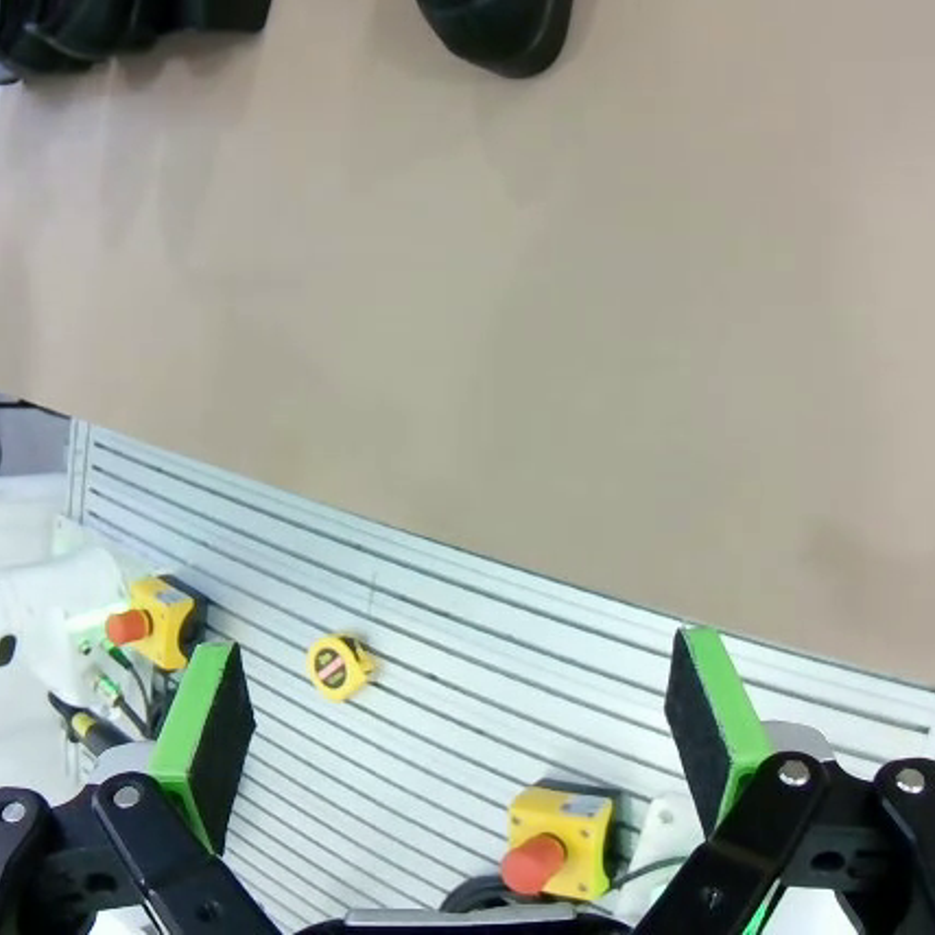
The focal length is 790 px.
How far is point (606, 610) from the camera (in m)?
0.575
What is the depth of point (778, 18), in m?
0.362
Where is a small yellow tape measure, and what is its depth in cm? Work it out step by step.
Location: (341, 667)
Edge pixels: (321, 638), (356, 691)
Apparent span = sqrt((356 - 321)^2 + (691 - 638)^2) = 64 px
Physical span: about 5.8 cm
Depth = focal length * physical span / apparent span = 790 * 5.8 / 64 = 71.6 cm
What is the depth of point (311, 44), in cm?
54.3
